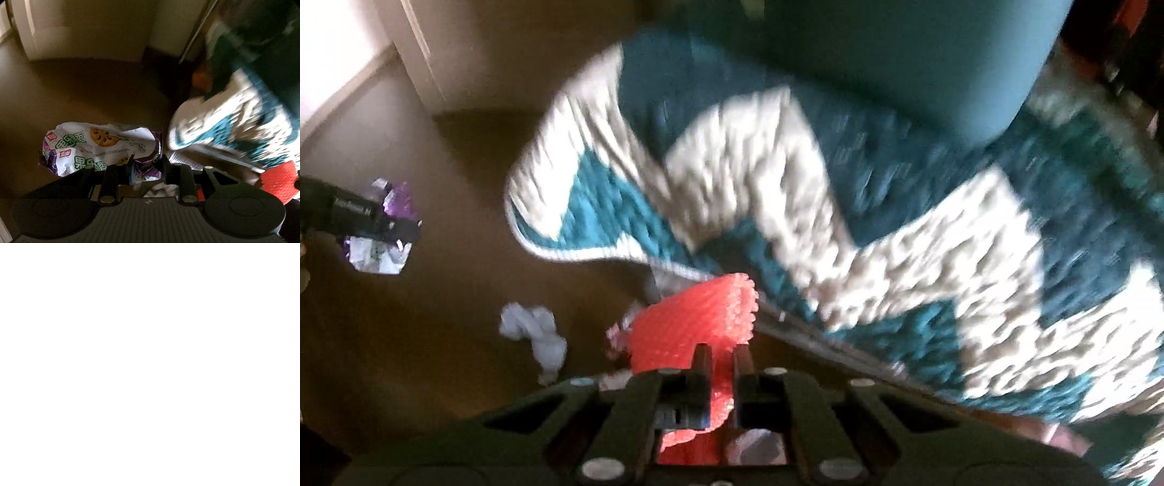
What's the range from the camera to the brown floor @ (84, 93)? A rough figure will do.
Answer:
Approximately 58 cm.
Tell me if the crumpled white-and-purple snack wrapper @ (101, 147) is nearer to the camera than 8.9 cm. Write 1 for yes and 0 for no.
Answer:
0
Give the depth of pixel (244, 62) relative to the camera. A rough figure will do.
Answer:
It's roughly 25 cm from the lens.
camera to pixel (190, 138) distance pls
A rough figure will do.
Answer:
27 cm, roughly.
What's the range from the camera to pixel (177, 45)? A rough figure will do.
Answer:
I'd estimate 65 cm.
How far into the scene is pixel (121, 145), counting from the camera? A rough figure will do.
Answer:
Its depth is about 12 cm.
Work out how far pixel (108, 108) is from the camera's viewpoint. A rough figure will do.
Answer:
57 cm from the camera.
